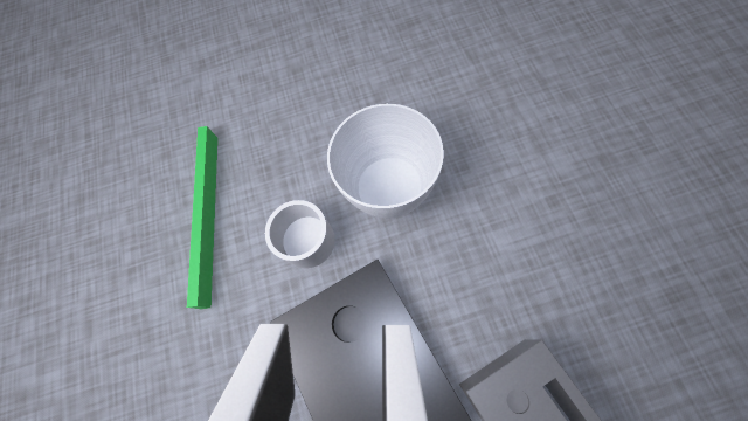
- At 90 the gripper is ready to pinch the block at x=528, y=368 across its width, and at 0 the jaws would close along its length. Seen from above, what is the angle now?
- 58°
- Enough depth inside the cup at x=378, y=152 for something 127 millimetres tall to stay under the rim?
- no
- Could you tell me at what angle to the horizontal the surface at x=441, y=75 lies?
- 0°
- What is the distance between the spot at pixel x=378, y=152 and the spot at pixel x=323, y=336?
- 178 millimetres
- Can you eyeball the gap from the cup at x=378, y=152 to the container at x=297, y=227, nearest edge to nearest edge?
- 25 millimetres
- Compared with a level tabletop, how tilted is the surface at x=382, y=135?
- 77°
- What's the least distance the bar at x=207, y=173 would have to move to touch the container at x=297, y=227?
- 69 millimetres
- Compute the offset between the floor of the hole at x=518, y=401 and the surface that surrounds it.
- 3 millimetres
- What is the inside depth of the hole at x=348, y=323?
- 10 millimetres
